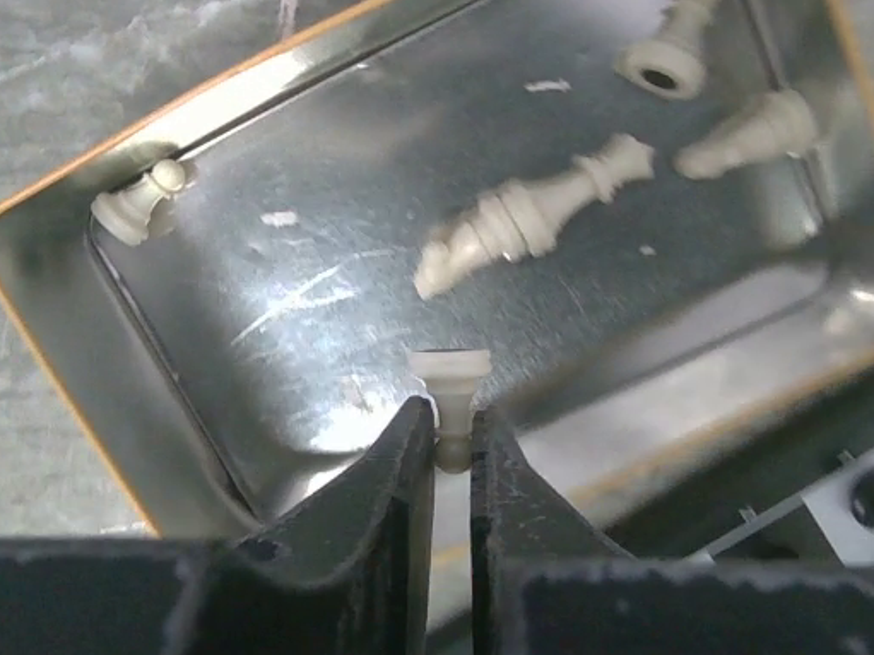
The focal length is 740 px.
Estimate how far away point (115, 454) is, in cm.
17.6
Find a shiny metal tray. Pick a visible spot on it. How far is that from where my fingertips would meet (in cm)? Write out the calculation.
Where the fingertips would meet: pixel (458, 413), depth ≈ 14.9 cm
Shiny metal tray: pixel (719, 291), depth ≈ 21.2 cm
Forward = object depth - fingertip depth = 21.2 - 14.9 = 6.3 cm
Right of the fingertips ≈ 7.2 cm
Down from the fingertips ≈ -2.7 cm
Straight-line distance = √(forward² + right² + down²) = √(6.3² + 7.2² + (-2.7)²) = 9.9 cm
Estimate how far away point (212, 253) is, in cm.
20.8
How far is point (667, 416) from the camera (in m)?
0.22
